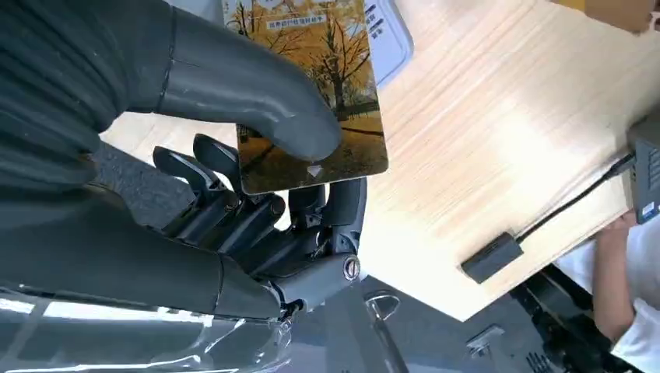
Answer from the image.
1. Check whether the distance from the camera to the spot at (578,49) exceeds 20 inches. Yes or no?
no
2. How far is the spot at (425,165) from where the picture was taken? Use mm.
295 millimeters
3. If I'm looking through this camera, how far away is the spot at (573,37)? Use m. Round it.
0.26 meters
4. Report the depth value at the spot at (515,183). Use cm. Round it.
37 centimeters
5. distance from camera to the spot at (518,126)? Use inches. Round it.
12 inches
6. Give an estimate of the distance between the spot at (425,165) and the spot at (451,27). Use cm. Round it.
11 centimeters
